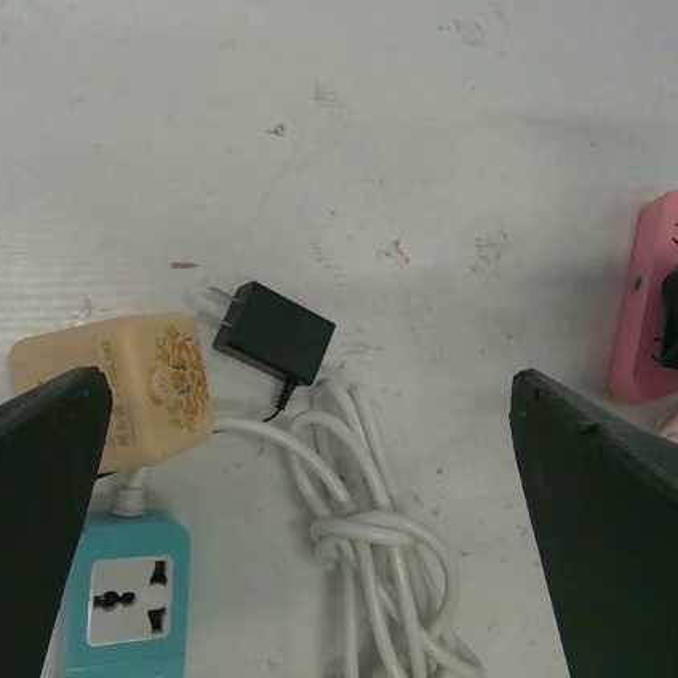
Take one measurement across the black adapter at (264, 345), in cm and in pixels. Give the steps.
Physical span ≈ 5.2 cm
Edges: (223, 323), (316, 373)
Span in the image = √((316 - 223)² + (373 - 323)²) = 106 px
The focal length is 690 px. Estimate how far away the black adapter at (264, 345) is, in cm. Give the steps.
Distance from the camera = focal length × physical span / span in the image = 690 × 5.2 / 106 = 33.8 cm
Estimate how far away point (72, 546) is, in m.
0.130
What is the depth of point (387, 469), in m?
0.367
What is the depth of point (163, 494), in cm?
32.8
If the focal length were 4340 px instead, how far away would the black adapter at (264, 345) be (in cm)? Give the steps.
Distance from the camera = focal length × physical span / span in the image = 4340 × 5.2 / 106 = 212.9 cm
